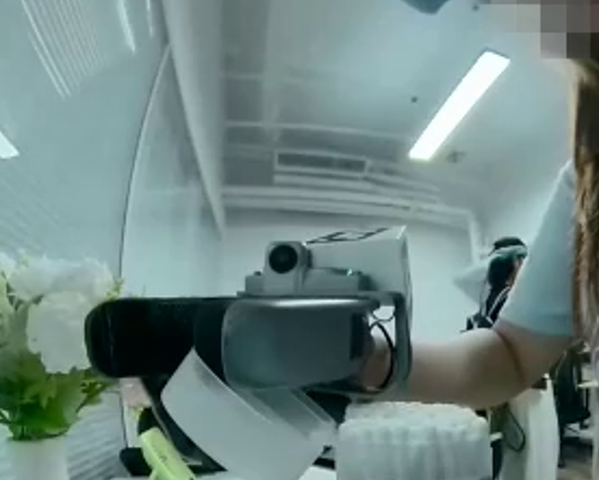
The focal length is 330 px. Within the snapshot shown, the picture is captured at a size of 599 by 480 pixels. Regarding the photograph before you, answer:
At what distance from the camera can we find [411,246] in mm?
3669

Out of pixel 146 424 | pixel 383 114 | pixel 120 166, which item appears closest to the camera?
pixel 146 424

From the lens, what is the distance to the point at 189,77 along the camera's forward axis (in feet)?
5.771

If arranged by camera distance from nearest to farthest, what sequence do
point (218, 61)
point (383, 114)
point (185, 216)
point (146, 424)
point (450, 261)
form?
point (146, 424)
point (185, 216)
point (218, 61)
point (383, 114)
point (450, 261)

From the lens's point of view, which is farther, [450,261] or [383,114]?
[450,261]

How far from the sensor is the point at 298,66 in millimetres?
2651

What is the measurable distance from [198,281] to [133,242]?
108.0 centimetres

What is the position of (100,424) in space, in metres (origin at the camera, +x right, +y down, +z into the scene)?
(-0.537, 0.420, 0.742)

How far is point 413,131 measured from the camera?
326.2 centimetres

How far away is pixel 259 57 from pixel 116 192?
6.566ft

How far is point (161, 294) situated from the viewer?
4.654ft

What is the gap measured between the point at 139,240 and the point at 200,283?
3.562 feet

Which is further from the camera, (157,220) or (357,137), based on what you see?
(357,137)

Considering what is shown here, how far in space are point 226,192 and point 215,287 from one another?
87.5 cm

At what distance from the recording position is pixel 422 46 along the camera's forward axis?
235.9 centimetres

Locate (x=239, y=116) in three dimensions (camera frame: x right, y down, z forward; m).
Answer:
(-0.560, -1.126, 3.182)

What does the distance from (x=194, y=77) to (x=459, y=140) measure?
2.441 m

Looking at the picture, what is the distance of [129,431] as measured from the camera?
0.864 meters

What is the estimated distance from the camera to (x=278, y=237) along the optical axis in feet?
11.436

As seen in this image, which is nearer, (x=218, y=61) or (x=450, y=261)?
(x=218, y=61)

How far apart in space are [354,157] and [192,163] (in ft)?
5.073

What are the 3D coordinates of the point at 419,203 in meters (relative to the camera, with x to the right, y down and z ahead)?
(1.229, -0.430, 3.380)

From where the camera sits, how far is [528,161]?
291.4 centimetres
